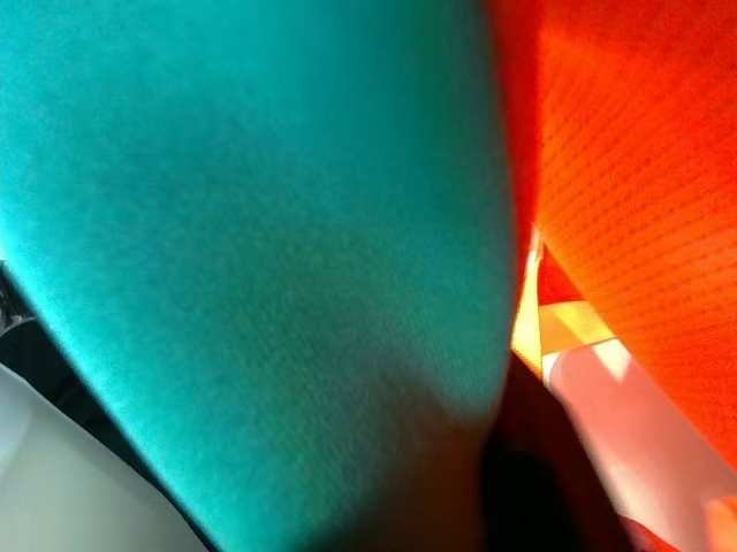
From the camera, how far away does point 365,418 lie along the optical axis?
5.5 cm

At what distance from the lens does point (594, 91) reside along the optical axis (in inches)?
3.08

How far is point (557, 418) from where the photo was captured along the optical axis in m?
0.061

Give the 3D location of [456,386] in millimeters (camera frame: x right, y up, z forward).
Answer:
(12, -15, 59)

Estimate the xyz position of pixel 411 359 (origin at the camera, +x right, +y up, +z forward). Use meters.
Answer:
(0.006, -0.010, 0.057)

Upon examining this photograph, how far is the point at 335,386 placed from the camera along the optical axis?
54 millimetres

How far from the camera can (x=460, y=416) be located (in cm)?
6.0

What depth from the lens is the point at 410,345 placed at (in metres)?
0.057

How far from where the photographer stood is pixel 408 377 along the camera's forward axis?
0.187 feet

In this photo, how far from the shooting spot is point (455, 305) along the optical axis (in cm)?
5.8

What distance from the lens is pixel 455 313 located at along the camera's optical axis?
0.190 feet

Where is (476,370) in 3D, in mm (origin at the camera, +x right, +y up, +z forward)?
(15, -13, 60)
